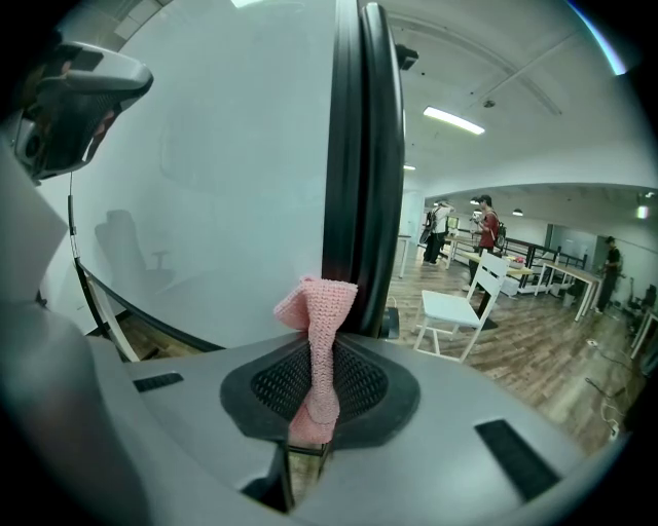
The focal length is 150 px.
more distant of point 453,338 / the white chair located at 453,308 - point 453,338
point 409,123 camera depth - 9 feet
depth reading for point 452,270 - 10 feet
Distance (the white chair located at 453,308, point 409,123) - 14 feet
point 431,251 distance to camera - 11 feet
